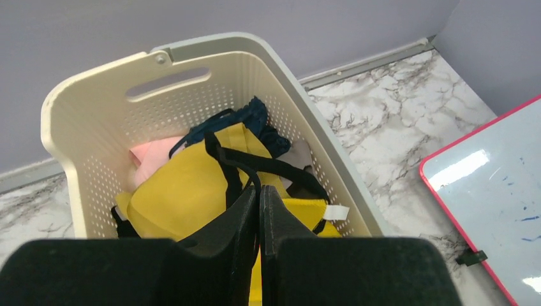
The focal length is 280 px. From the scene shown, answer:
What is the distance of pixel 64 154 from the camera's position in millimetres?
280

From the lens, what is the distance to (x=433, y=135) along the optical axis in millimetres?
538

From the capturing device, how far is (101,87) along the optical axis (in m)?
0.320

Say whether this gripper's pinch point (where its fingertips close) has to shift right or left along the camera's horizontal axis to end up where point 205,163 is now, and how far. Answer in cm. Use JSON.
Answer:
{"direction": "left", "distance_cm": 7.5}

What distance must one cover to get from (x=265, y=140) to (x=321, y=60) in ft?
0.901

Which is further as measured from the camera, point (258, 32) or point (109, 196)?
point (258, 32)

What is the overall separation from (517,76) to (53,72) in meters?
0.805

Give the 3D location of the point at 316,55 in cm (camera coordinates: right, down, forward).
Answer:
(8.5, -20.0, 54.3)

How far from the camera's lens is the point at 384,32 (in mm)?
578

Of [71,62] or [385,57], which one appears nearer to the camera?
[71,62]

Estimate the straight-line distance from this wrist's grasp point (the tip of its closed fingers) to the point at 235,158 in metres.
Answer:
0.185

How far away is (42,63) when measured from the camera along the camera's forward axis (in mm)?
328

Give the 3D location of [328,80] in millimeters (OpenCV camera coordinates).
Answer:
(117, -161, 582)

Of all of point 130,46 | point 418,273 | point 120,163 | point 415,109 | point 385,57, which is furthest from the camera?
point 385,57

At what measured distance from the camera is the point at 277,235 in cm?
8.0

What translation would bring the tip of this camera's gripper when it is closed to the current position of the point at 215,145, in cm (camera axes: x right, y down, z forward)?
(-6.1, -3.2, 18.0)

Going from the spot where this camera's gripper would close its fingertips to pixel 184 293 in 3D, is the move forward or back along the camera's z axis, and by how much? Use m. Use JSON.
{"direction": "back", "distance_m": 0.112}

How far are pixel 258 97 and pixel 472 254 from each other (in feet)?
1.305

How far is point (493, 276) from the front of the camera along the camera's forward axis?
40.0cm

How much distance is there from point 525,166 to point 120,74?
571 millimetres

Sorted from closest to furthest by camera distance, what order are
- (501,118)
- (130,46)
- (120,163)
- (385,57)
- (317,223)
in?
1. (317,223)
2. (130,46)
3. (120,163)
4. (501,118)
5. (385,57)

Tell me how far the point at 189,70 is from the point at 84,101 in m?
0.134

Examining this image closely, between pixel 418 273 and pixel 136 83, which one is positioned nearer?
pixel 418 273

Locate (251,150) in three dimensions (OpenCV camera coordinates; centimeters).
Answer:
(-2.8, -0.8, 35.9)

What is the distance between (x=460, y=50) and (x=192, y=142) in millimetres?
646

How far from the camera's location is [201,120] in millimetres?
449

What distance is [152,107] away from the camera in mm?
385
